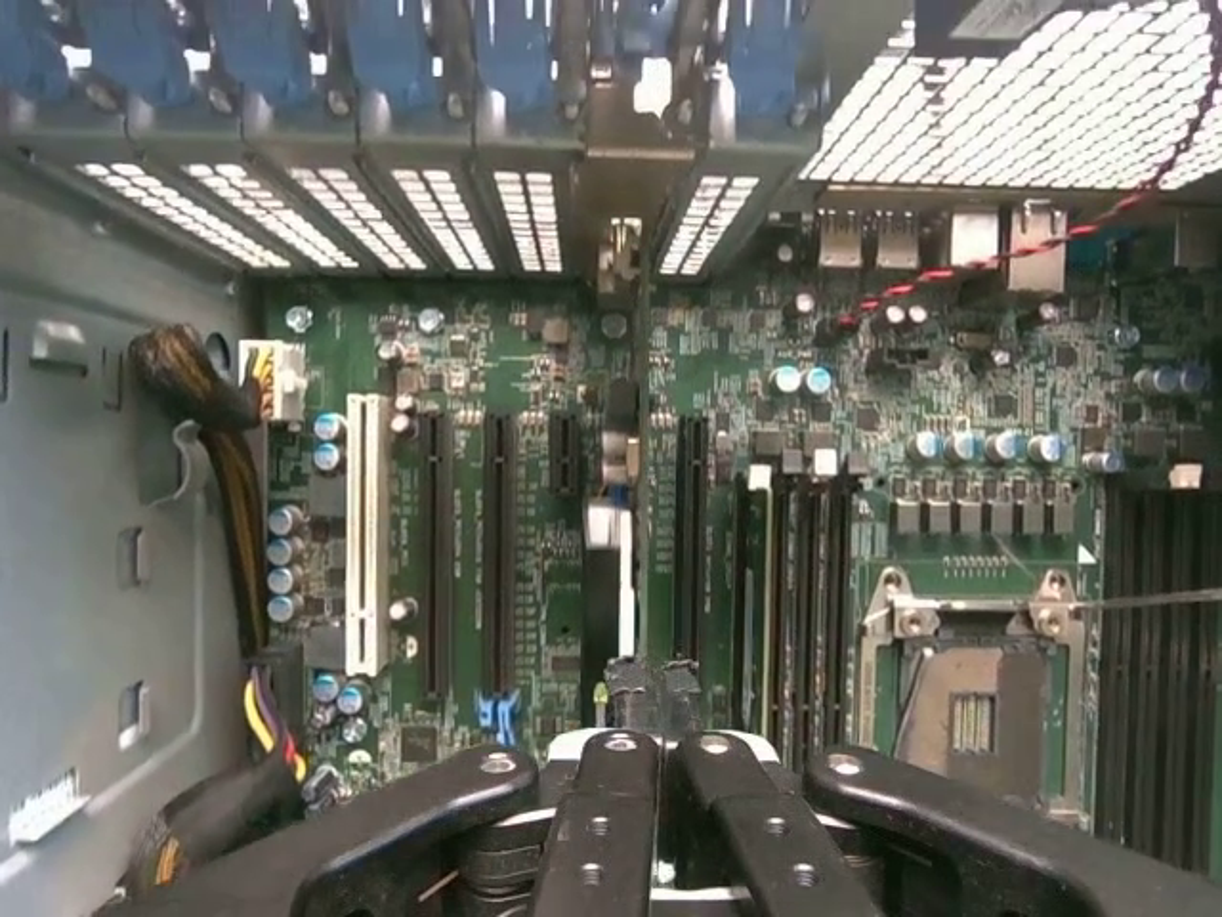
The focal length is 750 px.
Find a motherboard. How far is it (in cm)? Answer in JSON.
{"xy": [860, 488], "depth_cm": 23.0}
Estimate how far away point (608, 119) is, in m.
0.133
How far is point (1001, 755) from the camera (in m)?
0.248
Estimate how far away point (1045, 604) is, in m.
0.244
